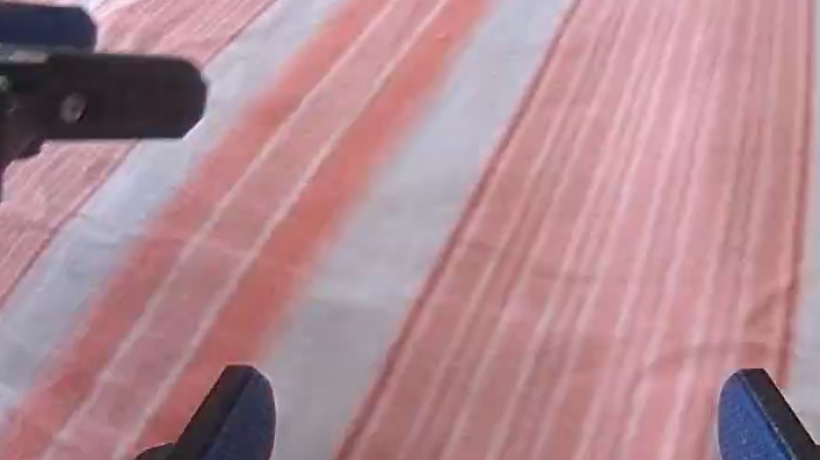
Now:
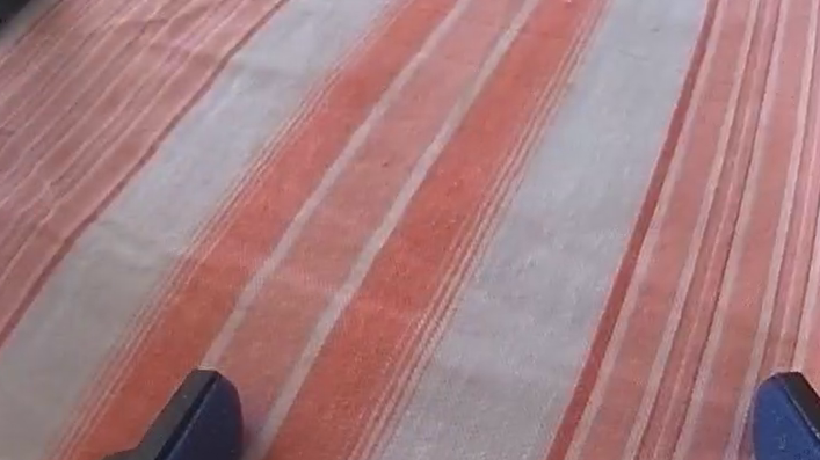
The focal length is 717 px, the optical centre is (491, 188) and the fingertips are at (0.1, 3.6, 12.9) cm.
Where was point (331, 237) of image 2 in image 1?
[244, 218]
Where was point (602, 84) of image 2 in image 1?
[460, 97]
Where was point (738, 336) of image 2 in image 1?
[544, 281]
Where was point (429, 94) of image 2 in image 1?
[324, 114]
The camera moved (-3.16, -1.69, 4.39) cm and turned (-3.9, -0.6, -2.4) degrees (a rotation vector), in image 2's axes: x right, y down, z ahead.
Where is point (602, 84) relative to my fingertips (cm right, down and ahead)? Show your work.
Match in image 1: (460, 97)
Lens distortion: small
With the camera's turn undone = (460, 97) rotated by (3.9, 0.6, 2.4) degrees = (472, 46)
Disparity in x = 472 - 602 = -130 px
Pixels from centre = 472 - 491 = -19 px
Depth = (focal length * move right - pixels from centre * move ahead) / disparity = (717 * (-3.16) - (-19) * 4.39) / (-130) = (-2265.72 - (-83.41)) / (-130) = -2182.31 / (-130) = 16.8 cm
Right of the camera = (x - centre x) * depth / focal length = (602 - 491) * 16.8 / 717 = 2.6 cm
Down from the camera = (y - centre y) * depth / focal length = (84 - 188) * 16.8 / 717 = -2.4 cm
From the fingertips = (right, down, depth) - fingertips = (2.6, -2.4, 16.8) - (0.1, 3.6, 12.9) = (2.5, -6.0, 3.9) cm
If I closed now, would that point be between the fingertips? no
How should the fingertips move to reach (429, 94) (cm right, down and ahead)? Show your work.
Match in image 1: (324, 114)
Lens distortion: small
With the camera's turn undone = (324, 114) rotated by (3.9, 0.6, 2.4) degrees = (335, 58)
Disparity in x = 335 - 429 = -94 px
Pixels from centre = 335 - 491 = -156 px
Depth = (focal length * move right - pixels from centre * move ahead) / disparity = (717 * (-3.16) - (-156) * 4.39) / (-94) = (-2265.72 - (-684.84)) / (-94) = -1580.88 / (-94) = 16.8 cm
Right of the camera = (x - centre x) * depth / focal length = (429 - 491) * 16.8 / 717 = -1.5 cm
Down from the camera = (y - centre y) * depth / focal length = (94 - 188) * 16.8 / 717 = -2.2 cm
From the fingertips = (right, down, depth) - fingertips = (-1.5, -2.2, 16.8) - (0.1, 3.6, 12.9) = (-1.6, -5.8, 3.9) cm
If I closed now, would that point be between the fingertips? no
